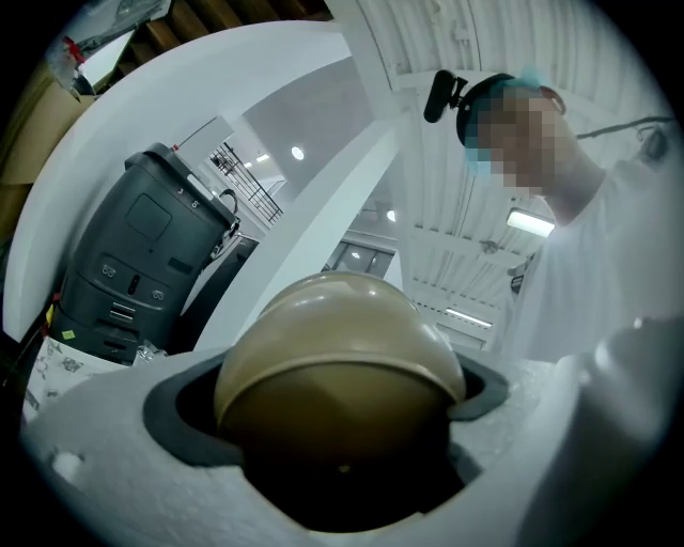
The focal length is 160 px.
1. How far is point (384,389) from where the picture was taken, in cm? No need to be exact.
It's 7 cm away.
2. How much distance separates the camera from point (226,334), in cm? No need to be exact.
Around 50 cm.
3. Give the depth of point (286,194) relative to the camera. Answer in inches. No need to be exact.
That's 217 in.
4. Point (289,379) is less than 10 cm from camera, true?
Yes.
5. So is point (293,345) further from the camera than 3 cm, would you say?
Yes.
